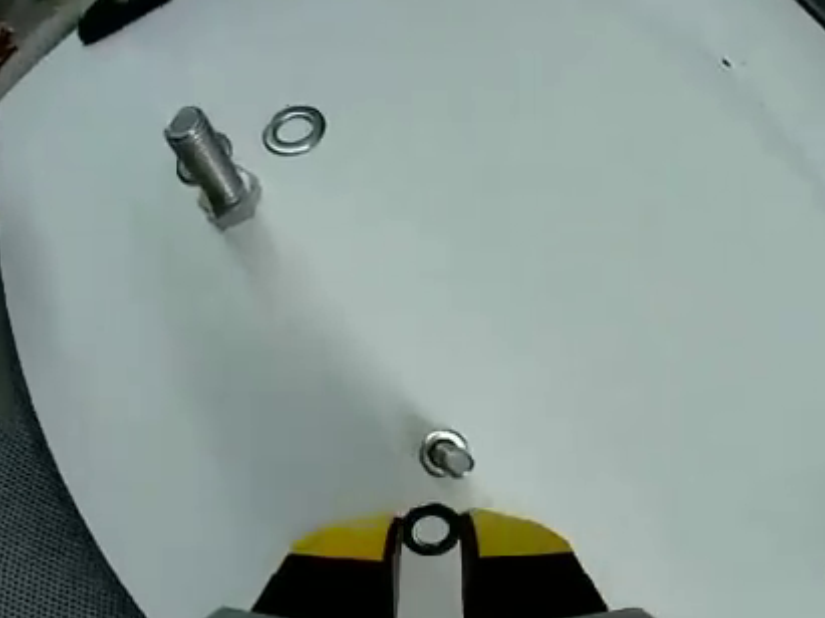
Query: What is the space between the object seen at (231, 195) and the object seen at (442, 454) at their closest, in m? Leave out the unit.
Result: 0.138
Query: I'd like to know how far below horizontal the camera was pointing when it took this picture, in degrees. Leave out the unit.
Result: 74
